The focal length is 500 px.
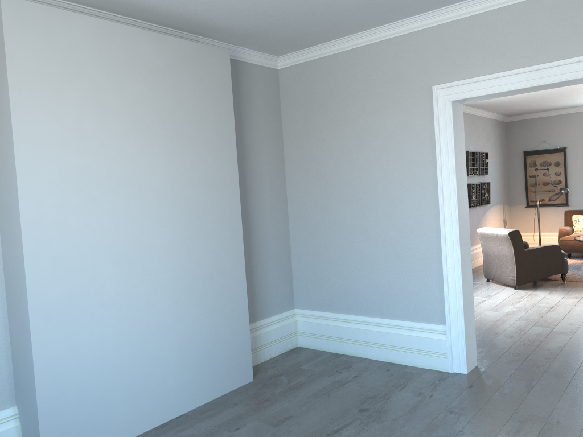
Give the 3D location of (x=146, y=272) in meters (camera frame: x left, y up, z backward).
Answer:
(0.94, -0.37, -3.27)

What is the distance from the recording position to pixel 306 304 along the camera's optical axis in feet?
15.7

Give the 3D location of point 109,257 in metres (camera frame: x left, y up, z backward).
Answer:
(1.11, -0.26, -3.07)

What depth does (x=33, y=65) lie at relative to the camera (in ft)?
9.04

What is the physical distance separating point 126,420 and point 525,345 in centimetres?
333

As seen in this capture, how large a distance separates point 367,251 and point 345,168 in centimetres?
75

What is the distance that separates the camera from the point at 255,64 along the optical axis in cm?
456

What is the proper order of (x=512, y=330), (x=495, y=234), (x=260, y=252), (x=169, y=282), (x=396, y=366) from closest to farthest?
(x=169, y=282) < (x=396, y=366) < (x=260, y=252) < (x=512, y=330) < (x=495, y=234)

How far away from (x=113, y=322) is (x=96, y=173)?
92 cm

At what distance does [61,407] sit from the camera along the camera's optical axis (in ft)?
9.25

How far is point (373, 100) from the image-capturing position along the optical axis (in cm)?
418

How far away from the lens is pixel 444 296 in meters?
3.88

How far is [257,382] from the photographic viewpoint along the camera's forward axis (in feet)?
13.0

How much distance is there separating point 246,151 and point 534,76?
2.31m

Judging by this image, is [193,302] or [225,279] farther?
[225,279]

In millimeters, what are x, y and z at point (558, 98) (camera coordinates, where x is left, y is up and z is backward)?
(-4376, 1922, -8282)

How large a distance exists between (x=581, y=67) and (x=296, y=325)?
3.13 meters

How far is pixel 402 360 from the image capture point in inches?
163

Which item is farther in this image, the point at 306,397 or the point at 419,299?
the point at 419,299

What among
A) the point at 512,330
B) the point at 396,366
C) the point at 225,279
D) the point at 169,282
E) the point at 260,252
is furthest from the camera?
the point at 512,330

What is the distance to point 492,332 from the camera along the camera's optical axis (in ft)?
15.9

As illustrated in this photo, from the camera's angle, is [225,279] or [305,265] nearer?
[225,279]

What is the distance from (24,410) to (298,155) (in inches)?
116
